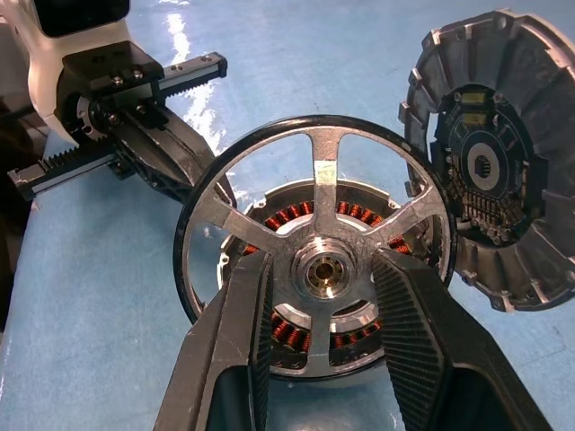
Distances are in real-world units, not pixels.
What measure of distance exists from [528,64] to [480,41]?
17 millimetres

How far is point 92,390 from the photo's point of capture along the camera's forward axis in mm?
149

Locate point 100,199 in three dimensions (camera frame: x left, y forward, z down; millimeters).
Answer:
(112, 213, -11)

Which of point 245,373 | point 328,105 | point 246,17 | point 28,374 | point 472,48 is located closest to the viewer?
point 245,373

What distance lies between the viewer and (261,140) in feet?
0.305

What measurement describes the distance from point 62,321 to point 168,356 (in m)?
0.058

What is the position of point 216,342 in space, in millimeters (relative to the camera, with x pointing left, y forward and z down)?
(12, 64, 23)

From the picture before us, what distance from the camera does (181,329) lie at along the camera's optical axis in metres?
0.162

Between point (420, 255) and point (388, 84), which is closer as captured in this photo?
point (420, 255)

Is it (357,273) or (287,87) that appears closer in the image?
(357,273)

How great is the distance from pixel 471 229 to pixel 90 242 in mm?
188

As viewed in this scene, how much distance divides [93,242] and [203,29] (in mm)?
270

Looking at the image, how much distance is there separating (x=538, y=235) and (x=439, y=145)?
5.0cm

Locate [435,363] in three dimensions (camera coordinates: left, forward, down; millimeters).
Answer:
(-27, 63, 26)

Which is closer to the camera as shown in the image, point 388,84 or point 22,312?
point 22,312

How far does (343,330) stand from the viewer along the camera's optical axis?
11.2cm

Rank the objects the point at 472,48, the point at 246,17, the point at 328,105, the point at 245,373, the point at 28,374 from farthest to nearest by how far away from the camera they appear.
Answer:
the point at 246,17
the point at 328,105
the point at 28,374
the point at 472,48
the point at 245,373

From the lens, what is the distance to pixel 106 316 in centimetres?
16.8

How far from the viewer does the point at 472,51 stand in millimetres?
100

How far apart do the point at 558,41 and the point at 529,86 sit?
0.011m

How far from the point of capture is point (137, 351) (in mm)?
157

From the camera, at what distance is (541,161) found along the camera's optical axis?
3.55 inches

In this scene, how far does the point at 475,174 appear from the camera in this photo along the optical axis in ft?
0.393
